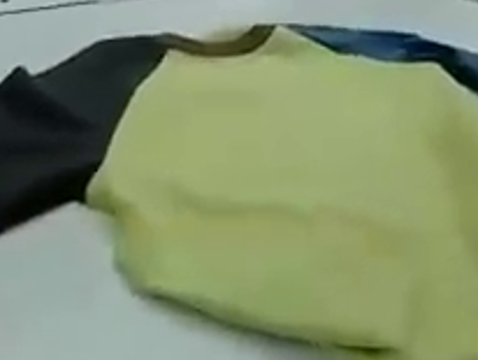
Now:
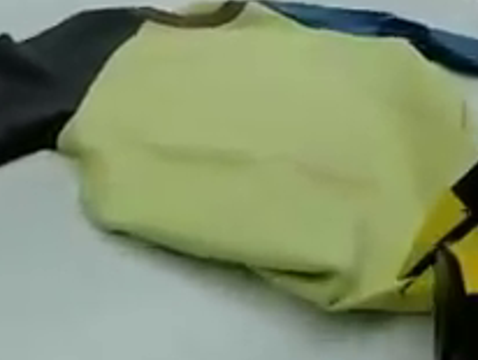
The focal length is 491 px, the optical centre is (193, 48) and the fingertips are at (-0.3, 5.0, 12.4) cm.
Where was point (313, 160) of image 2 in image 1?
[356, 210]
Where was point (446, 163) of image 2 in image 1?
out of view
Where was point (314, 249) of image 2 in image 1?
[366, 318]
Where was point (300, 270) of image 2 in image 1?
[353, 344]
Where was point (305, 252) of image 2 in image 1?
[356, 321]
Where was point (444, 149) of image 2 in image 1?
out of view
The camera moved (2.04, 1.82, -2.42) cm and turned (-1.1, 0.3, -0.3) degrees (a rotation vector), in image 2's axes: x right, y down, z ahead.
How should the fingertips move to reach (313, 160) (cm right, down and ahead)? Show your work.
In image 1: (356, 210)
Lens distortion: too large to triangulate
Depth by eye: about 29.1 cm
Right of the camera: about 7.4 cm
Down from the camera: about 6.9 cm
Offset = (right, down, depth) - fingertips = (7.4, 6.9, 29.1) - (-0.3, 5.0, 12.4) = (7.7, 1.9, 16.7) cm
Would closing now pinch that exact spot? no
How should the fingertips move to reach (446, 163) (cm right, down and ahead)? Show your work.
In image 1: out of view, so can't triangulate
Depth by eye: about 29.3 cm
Right of the camera: about 17.0 cm
Down from the camera: about 7.7 cm
Offset = (right, down, depth) - fingertips = (17.0, 7.7, 29.3) - (-0.3, 5.0, 12.4) = (17.3, 2.7, 16.9) cm
Would closing now pinch that exact spot? no
